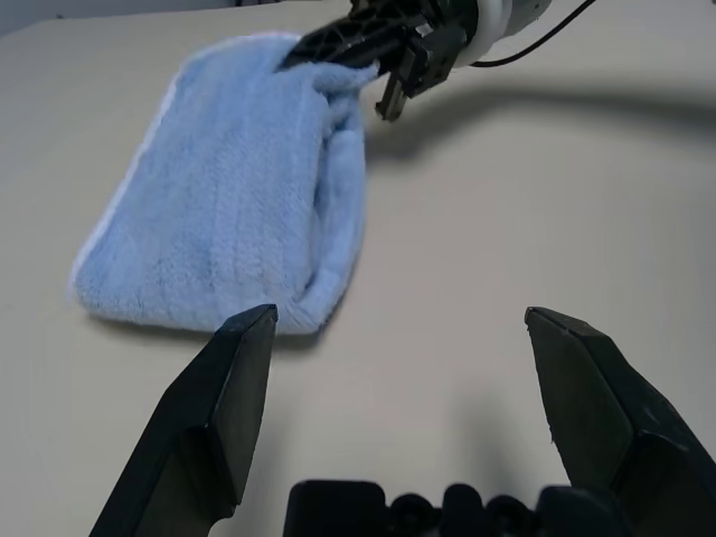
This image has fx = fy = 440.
camera to the towel at x=225, y=201 distance pls
In centimetres, please. Digits only. 20.9
Depth comparison between the spot at x=262, y=166 and the spot at x=586, y=500: which is farther? spot at x=262, y=166
camera to the spot at x=238, y=274 distance pls
In centimetres, please. Digits only. 18.9
